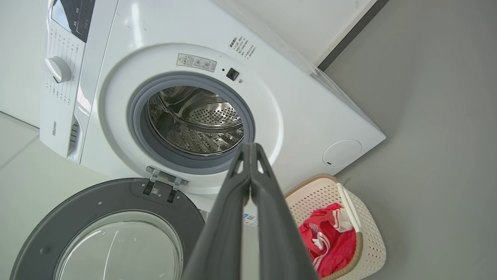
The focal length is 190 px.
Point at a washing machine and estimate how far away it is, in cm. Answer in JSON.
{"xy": [168, 82], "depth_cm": 43.3}
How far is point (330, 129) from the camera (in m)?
0.502
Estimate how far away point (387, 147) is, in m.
0.546
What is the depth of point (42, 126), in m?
0.499
